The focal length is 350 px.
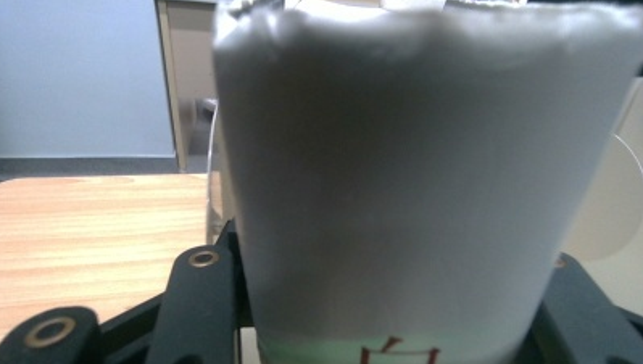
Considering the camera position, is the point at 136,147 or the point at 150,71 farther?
the point at 136,147

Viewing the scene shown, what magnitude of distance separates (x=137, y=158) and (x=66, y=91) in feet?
1.09

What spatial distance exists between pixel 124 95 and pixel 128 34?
8.60 inches

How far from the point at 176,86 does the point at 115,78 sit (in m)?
0.20

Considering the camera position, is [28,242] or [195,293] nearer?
[195,293]

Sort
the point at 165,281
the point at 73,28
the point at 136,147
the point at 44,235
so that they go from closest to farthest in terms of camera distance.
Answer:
the point at 165,281, the point at 44,235, the point at 73,28, the point at 136,147

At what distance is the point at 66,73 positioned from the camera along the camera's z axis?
1182 millimetres

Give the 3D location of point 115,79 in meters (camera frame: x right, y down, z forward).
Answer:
(-0.739, -0.367, 1.233)

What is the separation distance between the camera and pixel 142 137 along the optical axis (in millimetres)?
1365

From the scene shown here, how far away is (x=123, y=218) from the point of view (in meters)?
0.32

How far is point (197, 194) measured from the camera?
36.3 cm

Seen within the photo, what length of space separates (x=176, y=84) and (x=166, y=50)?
0.408 feet

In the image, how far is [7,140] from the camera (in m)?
1.24

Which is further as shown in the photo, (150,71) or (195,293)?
(150,71)

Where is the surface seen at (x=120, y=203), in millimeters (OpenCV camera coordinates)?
(-196, 21, 335)

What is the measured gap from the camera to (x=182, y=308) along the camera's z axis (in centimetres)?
6.2

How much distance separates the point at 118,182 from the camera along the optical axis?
1.194ft

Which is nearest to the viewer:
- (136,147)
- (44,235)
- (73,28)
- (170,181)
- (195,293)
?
(195,293)

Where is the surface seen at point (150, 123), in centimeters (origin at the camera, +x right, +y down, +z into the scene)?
(-66.4, -22.9, 134.5)

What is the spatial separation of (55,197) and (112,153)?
3.888 feet

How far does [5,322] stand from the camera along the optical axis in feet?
0.73

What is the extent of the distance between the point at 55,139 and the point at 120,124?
0.23m

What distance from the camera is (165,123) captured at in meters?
1.36
